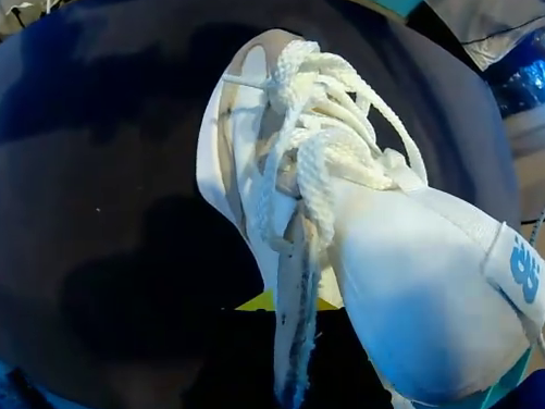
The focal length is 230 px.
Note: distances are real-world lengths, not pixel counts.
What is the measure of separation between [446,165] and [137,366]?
1.615 ft

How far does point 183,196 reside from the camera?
0.639 ft

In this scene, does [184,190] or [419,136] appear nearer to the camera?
[184,190]

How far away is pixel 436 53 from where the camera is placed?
0.350 m

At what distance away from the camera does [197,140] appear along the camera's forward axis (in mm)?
201

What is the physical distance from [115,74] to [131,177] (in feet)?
0.436

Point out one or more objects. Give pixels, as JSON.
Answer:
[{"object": "shoe", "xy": [399, 259]}]

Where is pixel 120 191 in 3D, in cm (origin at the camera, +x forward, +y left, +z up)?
(18.0, 14.2, 1.0)

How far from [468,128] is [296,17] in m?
0.405

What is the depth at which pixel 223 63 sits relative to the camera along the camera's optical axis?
0.720ft

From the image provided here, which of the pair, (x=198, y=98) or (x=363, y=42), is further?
(x=363, y=42)

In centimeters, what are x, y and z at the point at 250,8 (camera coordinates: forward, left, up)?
(23.9, 3.7, 27.9)

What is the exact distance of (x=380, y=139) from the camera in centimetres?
25.7

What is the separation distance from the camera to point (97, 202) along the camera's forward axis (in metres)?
0.173

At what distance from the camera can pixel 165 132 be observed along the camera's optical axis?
0.197m

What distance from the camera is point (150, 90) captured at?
0.646 feet
